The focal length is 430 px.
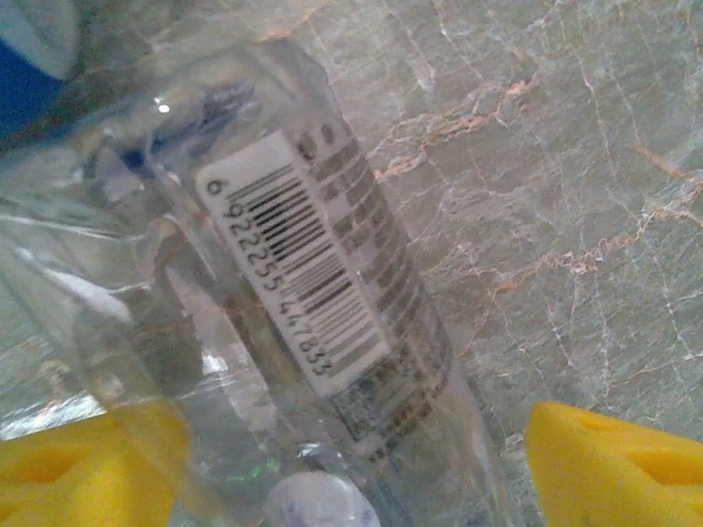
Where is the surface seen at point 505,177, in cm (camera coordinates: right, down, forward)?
(3.9, -2.1, 11.1)

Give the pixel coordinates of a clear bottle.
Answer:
(363,384)

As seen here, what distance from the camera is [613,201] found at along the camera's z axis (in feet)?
0.395

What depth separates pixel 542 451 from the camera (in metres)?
0.087

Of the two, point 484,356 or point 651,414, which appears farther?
point 651,414

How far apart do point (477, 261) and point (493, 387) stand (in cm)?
4.0

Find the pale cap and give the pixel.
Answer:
(313,506)

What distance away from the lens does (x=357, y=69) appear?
0.096 metres

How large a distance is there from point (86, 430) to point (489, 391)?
0.336 feet

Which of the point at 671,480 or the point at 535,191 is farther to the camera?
the point at 535,191

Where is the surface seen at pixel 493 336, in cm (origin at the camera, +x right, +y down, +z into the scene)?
(3.9, 2.2, 12.3)

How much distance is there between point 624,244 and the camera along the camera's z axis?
125 mm

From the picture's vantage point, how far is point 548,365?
0.130 meters

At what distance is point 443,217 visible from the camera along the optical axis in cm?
11.0

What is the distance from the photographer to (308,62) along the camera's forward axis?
9.3 cm

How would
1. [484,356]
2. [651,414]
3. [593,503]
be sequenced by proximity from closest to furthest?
[593,503], [484,356], [651,414]

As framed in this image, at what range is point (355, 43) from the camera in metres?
0.094

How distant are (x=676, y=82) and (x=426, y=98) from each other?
72 millimetres

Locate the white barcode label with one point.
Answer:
[291, 258]
